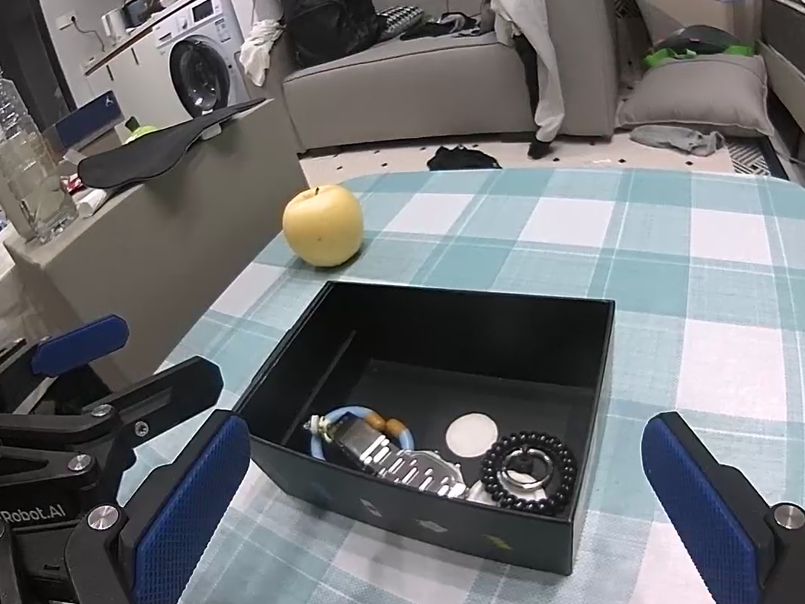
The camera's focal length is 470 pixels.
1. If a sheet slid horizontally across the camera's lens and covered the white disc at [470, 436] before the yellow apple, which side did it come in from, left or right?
Right
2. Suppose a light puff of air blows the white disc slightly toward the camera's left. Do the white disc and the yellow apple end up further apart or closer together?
Closer together
